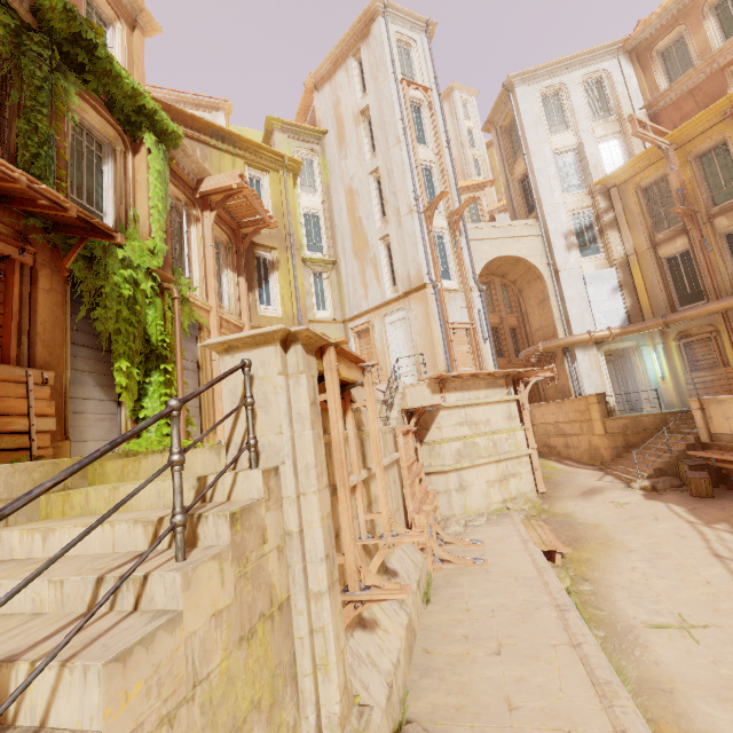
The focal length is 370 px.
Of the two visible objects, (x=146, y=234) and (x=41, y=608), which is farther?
(x=146, y=234)

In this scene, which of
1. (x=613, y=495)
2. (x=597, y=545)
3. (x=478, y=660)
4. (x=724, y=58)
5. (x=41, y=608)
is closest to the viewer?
(x=41, y=608)

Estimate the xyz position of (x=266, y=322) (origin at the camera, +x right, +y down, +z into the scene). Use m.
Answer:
(-4.12, -1.81, 15.06)

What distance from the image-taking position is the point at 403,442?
33.0 ft

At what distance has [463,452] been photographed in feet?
43.5

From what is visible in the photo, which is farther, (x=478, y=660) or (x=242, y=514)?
(x=478, y=660)

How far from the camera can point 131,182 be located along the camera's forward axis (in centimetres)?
927

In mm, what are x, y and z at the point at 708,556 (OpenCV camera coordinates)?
(8206, 4550, 8797)

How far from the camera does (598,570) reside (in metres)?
9.10

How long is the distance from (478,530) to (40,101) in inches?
585

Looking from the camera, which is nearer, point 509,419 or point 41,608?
point 41,608

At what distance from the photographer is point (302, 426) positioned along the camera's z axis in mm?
3473

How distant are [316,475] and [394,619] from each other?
3.66 meters

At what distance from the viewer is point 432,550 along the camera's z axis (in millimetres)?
9273

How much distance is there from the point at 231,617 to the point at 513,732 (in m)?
3.94

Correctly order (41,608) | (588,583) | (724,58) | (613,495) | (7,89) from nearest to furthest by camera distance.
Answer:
(41,608) < (7,89) < (588,583) < (613,495) < (724,58)

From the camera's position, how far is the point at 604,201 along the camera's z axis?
64.6 ft

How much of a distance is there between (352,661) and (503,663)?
2.52 m

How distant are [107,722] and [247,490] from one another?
5.11 feet

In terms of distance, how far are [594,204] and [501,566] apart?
65.4 feet

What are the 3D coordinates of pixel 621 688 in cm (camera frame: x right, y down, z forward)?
(313, 396, 450)

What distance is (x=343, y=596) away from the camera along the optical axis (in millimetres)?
3648

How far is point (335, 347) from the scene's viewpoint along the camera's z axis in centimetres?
417
